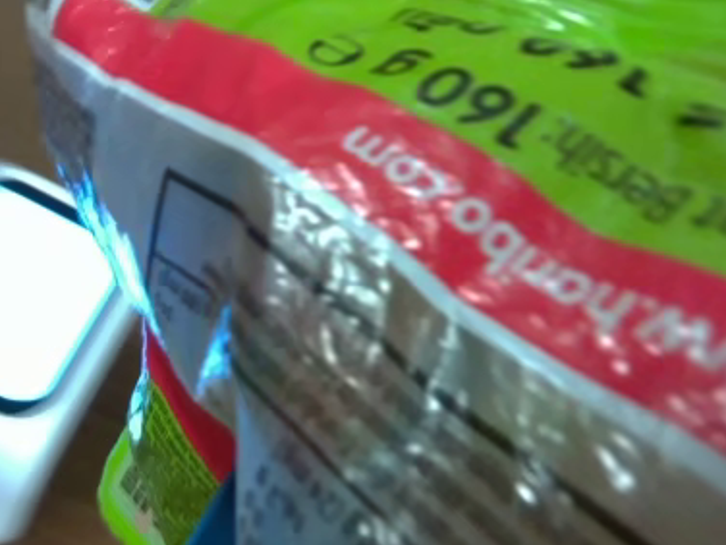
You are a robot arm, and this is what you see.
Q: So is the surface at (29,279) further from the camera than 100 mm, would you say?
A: Yes.
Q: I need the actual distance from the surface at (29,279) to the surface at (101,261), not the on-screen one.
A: Around 2.8 cm.
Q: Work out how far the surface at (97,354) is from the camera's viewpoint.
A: Around 23.4 cm.
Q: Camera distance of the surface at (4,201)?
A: Around 23.7 cm.
